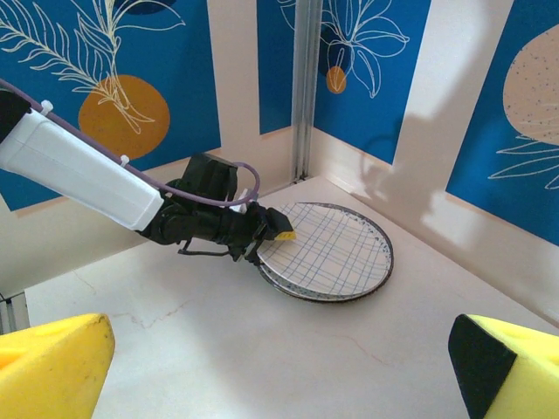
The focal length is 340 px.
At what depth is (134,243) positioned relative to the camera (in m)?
0.764

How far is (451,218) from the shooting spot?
2.169 ft

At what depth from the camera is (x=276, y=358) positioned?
1.671 feet

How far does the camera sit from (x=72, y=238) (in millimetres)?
673

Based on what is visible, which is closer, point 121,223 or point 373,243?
point 121,223

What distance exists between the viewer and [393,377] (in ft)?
1.599

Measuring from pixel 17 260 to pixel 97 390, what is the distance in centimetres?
69.5

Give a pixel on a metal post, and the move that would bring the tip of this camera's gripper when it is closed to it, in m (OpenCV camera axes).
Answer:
(306, 88), offset (0.067, -0.325, 0.733)

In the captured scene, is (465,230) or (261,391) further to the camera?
(465,230)

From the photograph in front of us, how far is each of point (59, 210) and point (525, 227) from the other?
0.815 metres

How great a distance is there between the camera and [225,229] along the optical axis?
1.642 feet

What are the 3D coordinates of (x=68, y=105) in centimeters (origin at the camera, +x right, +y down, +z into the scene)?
(-34.4, -17.1, 55.9)

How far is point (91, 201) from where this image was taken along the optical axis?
0.354 meters

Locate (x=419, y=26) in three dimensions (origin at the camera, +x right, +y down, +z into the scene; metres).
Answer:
(0.242, -0.311, 0.579)

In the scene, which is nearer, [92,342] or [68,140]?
[92,342]

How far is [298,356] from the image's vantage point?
51.2 cm

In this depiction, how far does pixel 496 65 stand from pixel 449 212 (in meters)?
0.268

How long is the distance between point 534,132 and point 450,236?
0.246 metres

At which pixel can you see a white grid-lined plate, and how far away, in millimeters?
(335, 249), 658 millimeters
